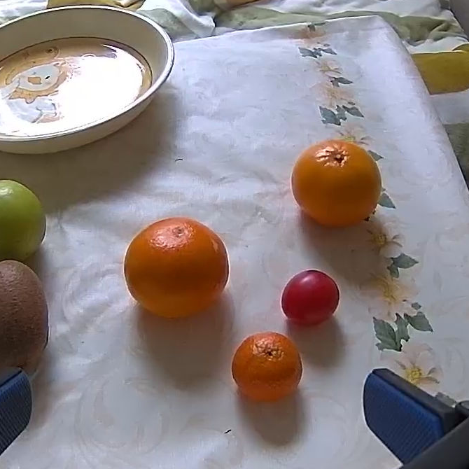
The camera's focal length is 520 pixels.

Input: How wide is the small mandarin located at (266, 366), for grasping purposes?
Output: 35 mm.
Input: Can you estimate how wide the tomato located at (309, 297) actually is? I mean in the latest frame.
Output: 33 mm.
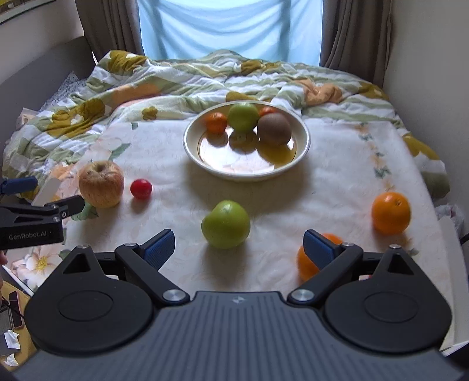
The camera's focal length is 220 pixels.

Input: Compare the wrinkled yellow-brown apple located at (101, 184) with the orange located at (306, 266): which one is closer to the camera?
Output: The orange.
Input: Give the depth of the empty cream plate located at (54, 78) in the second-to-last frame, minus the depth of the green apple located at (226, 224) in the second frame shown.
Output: 209 mm.
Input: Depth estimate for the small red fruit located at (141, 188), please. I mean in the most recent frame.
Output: 273 mm.
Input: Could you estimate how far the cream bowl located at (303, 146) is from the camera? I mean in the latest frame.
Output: 305 mm.
